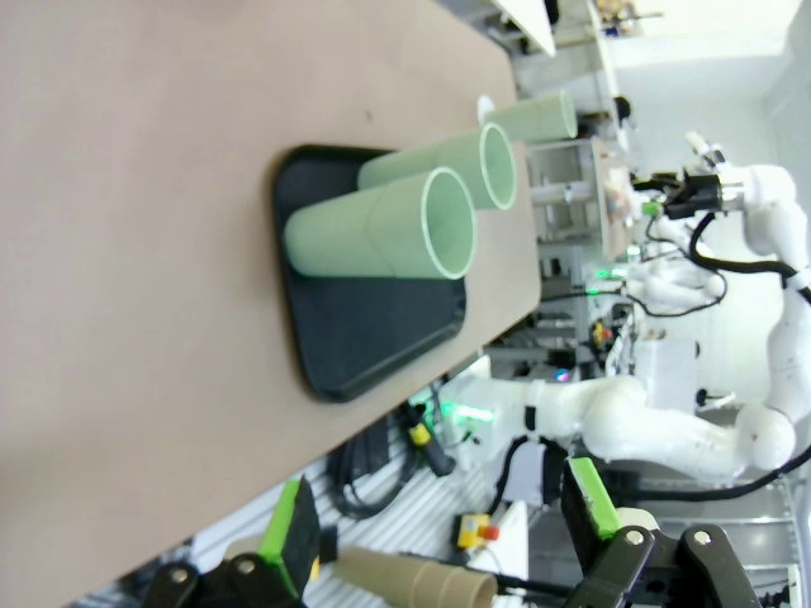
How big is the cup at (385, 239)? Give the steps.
Actual size ≈ 16.8 cm
Opposite edges: (294, 265), (474, 216)
Apparent size = sqrt((474 - 294)^2 + (265 - 216)^2) = 187 px
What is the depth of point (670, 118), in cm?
348.3
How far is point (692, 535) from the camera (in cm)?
9.5
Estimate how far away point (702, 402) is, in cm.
215.6
